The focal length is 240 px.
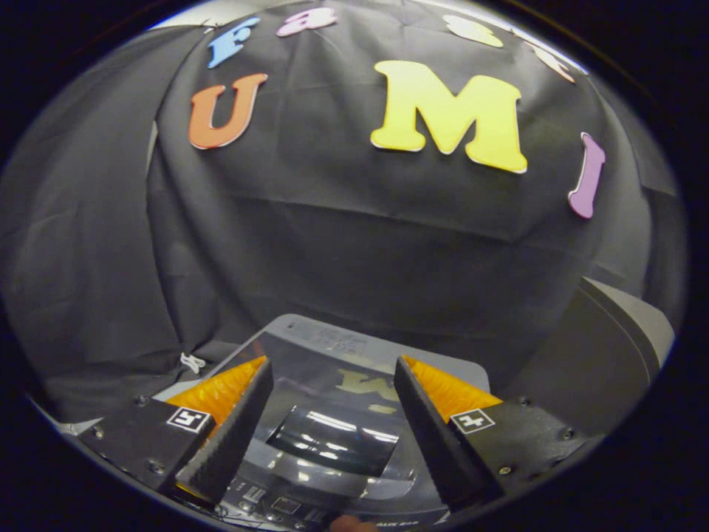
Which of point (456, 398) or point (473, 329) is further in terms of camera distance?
point (473, 329)

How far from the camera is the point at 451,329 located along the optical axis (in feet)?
1.184

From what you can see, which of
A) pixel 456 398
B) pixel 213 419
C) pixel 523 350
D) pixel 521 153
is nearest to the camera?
pixel 213 419

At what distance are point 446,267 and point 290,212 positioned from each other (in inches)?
9.86

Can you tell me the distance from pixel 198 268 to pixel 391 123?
500 millimetres

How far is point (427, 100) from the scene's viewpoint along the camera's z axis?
0.734ft

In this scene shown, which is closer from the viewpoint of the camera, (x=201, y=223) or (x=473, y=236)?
(x=473, y=236)

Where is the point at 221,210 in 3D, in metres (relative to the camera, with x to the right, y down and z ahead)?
(-0.242, -0.120, 0.379)

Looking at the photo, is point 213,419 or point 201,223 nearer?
point 213,419

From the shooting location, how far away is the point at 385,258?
0.343m

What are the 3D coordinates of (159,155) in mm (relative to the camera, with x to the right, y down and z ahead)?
(-451, -305, 350)

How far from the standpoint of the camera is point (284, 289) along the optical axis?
1.334 ft

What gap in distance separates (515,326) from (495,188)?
26.5 centimetres

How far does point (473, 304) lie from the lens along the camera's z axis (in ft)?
1.104

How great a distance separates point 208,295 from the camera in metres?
0.479

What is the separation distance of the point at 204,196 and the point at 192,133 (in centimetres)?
17.0

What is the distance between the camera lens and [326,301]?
0.394 m

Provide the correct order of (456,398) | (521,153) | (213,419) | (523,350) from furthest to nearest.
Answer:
(523,350) > (521,153) > (456,398) > (213,419)

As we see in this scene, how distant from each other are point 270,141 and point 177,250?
376 millimetres

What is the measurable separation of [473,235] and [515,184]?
0.108m

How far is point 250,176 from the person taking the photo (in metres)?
0.340

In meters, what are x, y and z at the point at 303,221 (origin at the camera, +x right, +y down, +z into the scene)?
(-0.077, -0.078, 0.350)

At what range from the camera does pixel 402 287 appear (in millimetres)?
354
